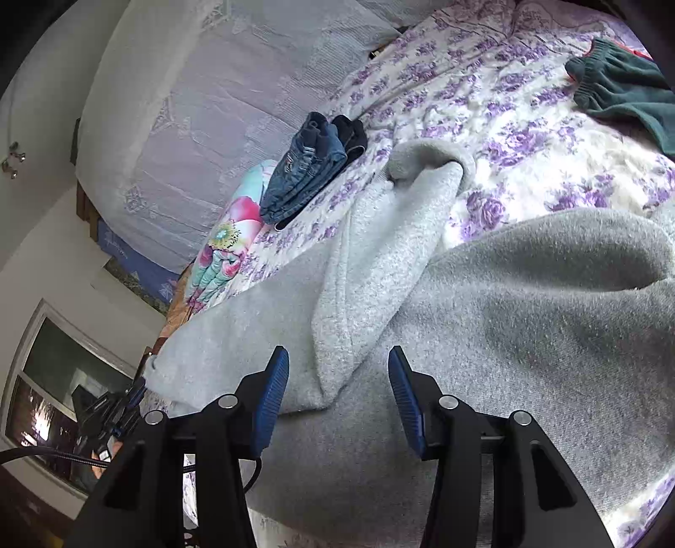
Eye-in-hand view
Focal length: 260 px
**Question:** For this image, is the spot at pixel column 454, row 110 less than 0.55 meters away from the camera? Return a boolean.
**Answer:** True

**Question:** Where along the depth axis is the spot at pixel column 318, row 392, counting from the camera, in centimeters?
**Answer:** 14.1 centimeters

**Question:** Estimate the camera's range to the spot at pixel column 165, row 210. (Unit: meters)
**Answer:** 0.921 meters

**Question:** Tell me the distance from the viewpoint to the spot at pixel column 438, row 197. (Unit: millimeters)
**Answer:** 160 millimeters

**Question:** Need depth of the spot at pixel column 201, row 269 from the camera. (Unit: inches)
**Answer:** 26.2 inches

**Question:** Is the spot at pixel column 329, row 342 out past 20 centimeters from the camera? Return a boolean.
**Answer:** False

